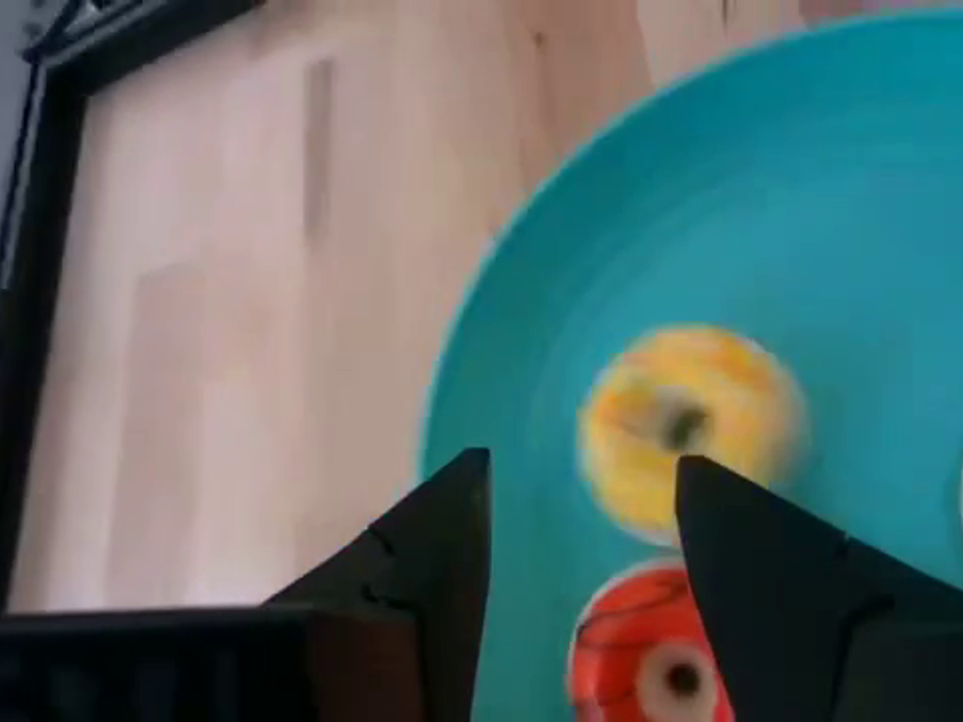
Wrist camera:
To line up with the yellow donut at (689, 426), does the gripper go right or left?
right
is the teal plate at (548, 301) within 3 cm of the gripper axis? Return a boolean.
true
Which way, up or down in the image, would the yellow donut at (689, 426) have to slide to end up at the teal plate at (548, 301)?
up
